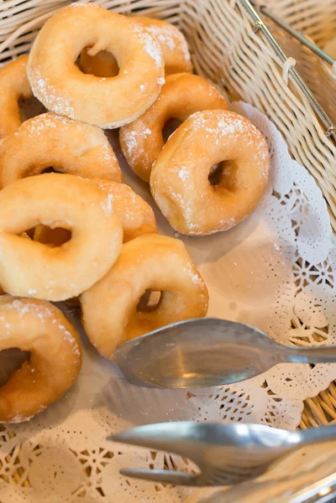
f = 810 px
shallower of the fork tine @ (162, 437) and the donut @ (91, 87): The fork tine.
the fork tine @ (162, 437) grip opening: 14 mm.
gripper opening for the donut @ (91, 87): 88 mm.
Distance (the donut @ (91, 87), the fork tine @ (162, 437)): 230 mm.
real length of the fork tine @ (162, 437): 46 mm.
